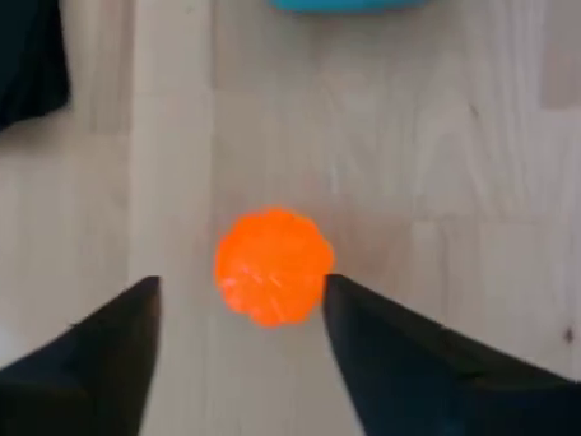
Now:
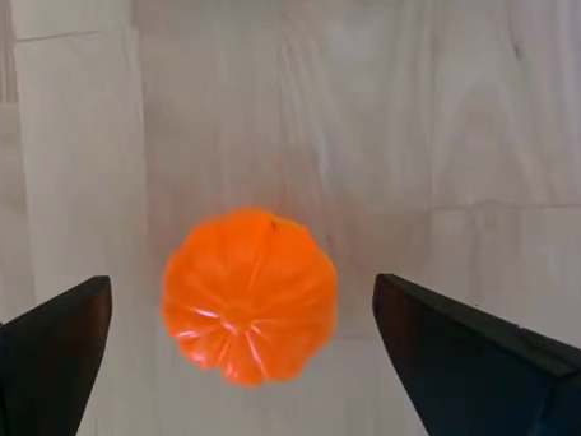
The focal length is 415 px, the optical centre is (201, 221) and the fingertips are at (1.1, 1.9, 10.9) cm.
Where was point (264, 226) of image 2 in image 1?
[285, 218]
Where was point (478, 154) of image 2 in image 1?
[446, 182]
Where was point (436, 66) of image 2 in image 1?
[417, 120]
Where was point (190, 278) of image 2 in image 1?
[234, 248]
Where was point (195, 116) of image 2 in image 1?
[249, 149]
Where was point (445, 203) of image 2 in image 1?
[422, 216]
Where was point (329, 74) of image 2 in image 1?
[343, 124]
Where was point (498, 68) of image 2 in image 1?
[460, 122]
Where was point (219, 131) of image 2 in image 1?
[265, 160]
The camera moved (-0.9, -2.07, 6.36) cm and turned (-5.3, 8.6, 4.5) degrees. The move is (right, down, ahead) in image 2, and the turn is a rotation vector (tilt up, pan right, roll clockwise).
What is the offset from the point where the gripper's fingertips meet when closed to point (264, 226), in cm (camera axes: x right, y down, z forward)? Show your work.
Match in image 1: (285, 218)
Lens distortion: small
With the camera's turn undone = (285, 218) rotated by (5.3, -8.6, -4.5) degrees = (220, 176)
Parallax in y = 176 - 226 = -50 px
Pixels from centre = 176 - 221 = -45 px
Depth = (focal length × move down - pixels from centre × move ahead) / parallax = (415 × (-2.07) - (-45) × 6.36) / (-50) = (-859.05 - (-286.2)) / (-50) = -572.85 / (-50) = 11.5 cm
Right of the camera = (x - centre x) × depth / focal length = (264 - 201) × 11.5 / 415 = 1.7 cm
Down from the camera = (y - centre y) × depth / focal length = (226 - 221) × 11.5 / 415 = 0.1 cm
From the fingertips = (right, down, depth) - fingertips = (1.7, 0.1, 11.5) - (1.1, 1.9, 10.9) = (0.6, -1.8, 0.6) cm
Between the fingers? maybe
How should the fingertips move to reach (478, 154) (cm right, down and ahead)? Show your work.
Match in image 1: (446, 182)
Lens distortion: small
With the camera's turn undone = (446, 182) rotated by (5.3, -8.6, -4.5) degrees = (366, 131)
Parallax in x = 366 - 478 = -112 px
Pixels from centre = 366 - 201 = 165 px
Depth = (focal length × move right - pixels from centre × move ahead) / parallax = (415 × (-0.9) - 165 × 6.36) / (-112) = (-373.5 - 1049.4) / (-112) = -1422.9 / (-112) = 12.7 cm
Right of the camera = (x - centre x) × depth / focal length = (478 - 201) × 12.7 / 415 = 8.5 cm
Down from the camera = (y - centre y) × depth / focal length = (154 - 221) × 12.7 / 415 = -2.1 cm
From the fingertips = (right, down, depth) - fingertips = (8.5, -2.1, 12.7) - (1.1, 1.9, 10.9) = (7.4, -4.0, 1.8) cm
Between the fingers? no
